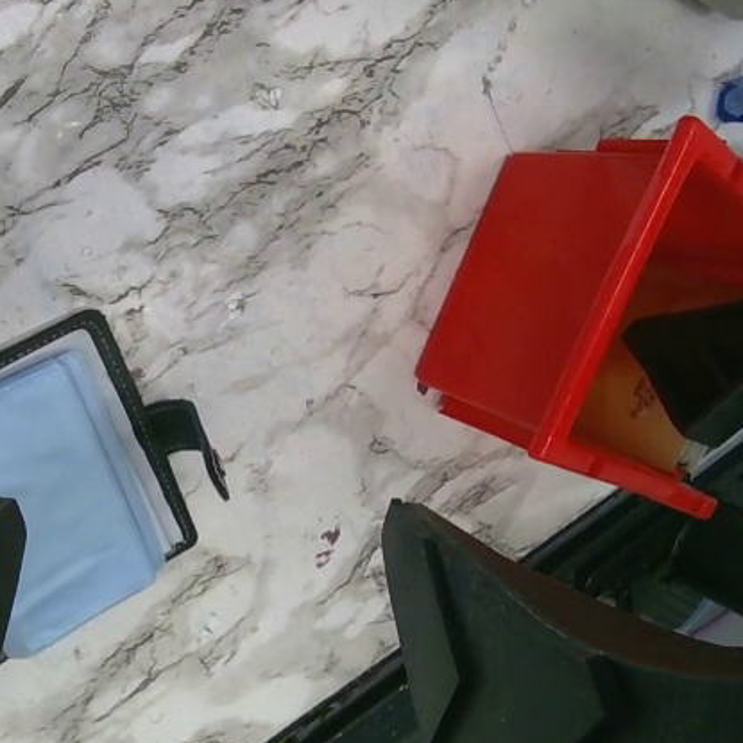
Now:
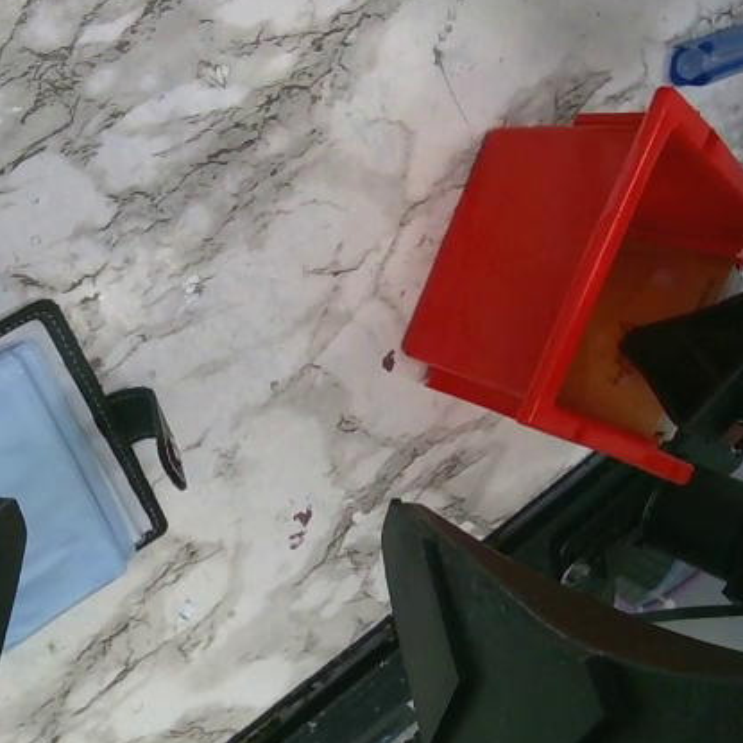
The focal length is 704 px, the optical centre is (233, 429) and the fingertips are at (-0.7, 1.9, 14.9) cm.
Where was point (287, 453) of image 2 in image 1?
[318, 472]
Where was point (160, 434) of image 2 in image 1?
[198, 446]
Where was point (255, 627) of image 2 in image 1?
[277, 644]
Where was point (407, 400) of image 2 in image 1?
[439, 424]
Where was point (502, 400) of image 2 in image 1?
[514, 430]
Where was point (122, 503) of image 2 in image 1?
[155, 514]
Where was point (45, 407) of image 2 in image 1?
[86, 414]
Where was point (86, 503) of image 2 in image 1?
[120, 512]
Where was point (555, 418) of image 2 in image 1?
[571, 450]
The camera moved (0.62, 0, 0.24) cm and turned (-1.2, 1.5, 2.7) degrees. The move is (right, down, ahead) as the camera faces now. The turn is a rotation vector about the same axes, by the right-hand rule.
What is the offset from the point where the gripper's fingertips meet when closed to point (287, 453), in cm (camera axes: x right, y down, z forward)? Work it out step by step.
Match in image 1: (318, 472)
Lens distortion: small
With the camera's turn undone = (318, 472) rotated by (1.2, -1.5, -2.7) degrees = (301, 454)
Shift in x = 301 - 287 = 14 px
Pixels from centre = 301 - 233 = 68 px
Depth = (focal length * move right - pixels from centre * move ahead) / shift = (704 * 0.62 - 68 * 0.24) / 14 = (436.48 - 16.32) / 14 = 420.16 / 14 = 30.0 cm
Right of the camera = (x - centre x) * depth / focal length = (287 - 233) * 30.0 / 704 = 2.3 cm
Down from the camera = (y - centre y) * depth / focal length = (453 - 429) * 30.0 / 704 = 1.0 cm
Offset = (right, down, depth) - fingertips = (2.3, 1.0, 30.0) - (-0.7, 1.9, 14.9) = (3.0, -0.9, 15.1) cm
Between the fingers? no
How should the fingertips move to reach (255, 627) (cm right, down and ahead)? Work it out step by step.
Match in image 1: (277, 644)
Lens distortion: small
With the camera's turn undone = (277, 644) rotated by (1.2, -1.5, -2.7) degrees = (268, 626)
Shift in x = 268 - 255 = 13 px
Pixels from centre = 268 - 233 = 35 px
Depth = (focal length * move right - pixels from centre * move ahead) / shift = (704 * 0.62 - 35 * 0.24) / 13 = (436.48 - 8.4) / 13 = 428.08 / 13 = 32.9 cm
Right of the camera = (x - centre x) * depth / focal length = (255 - 233) * 32.9 / 704 = 1.0 cm
Down from the camera = (y - centre y) * depth / focal length = (627 - 429) * 32.9 / 704 = 9.3 cm
Offset = (right, down, depth) - fingertips = (1.0, 9.3, 32.9) - (-0.7, 1.9, 14.9) = (1.7, 7.4, 18.0) cm
Between the fingers? no
